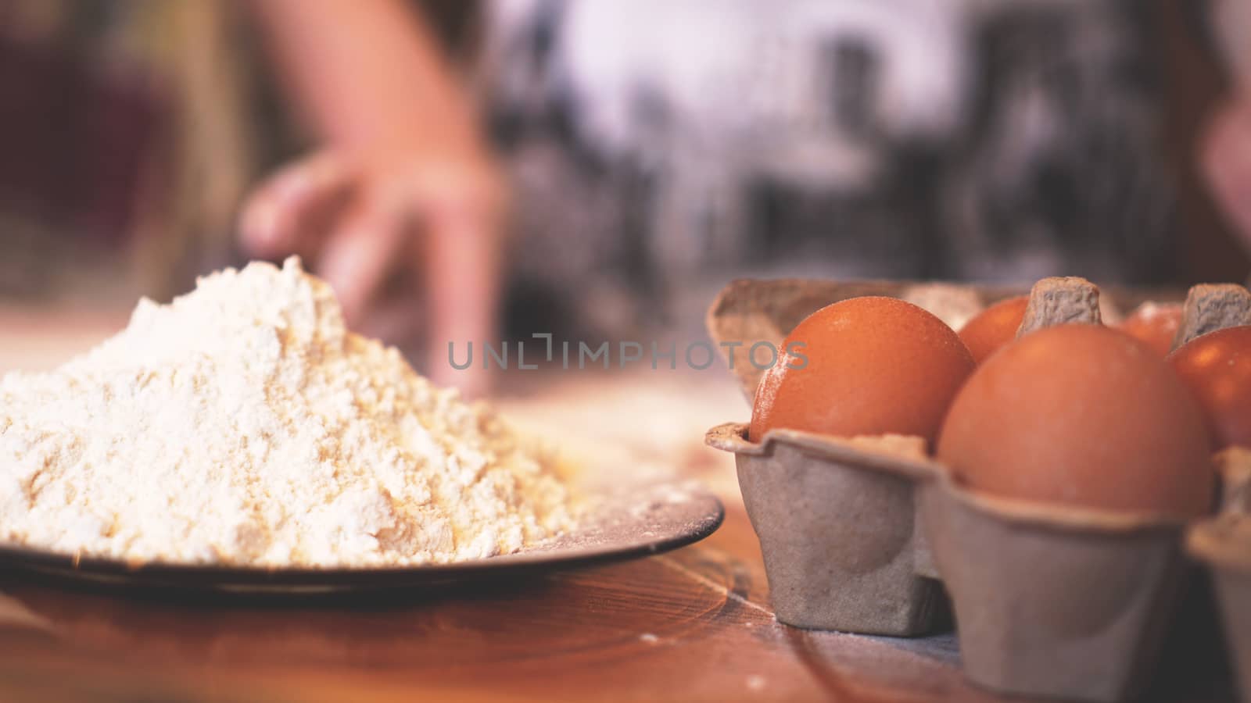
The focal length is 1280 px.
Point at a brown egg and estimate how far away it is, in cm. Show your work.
Position in the image: (1081, 426)
Opposite edges: (951, 405), (1209, 448)
Apparent size = sqrt((1209 - 951)^2 + (448 - 405)^2) = 262 px
Real size ≈ 4.5 cm
Depth = focal length * real size / apparent size = 1280 * 4.5 / 262 = 22.0 cm
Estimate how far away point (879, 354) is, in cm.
24.6
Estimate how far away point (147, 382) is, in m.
0.27
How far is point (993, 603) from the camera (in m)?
0.22
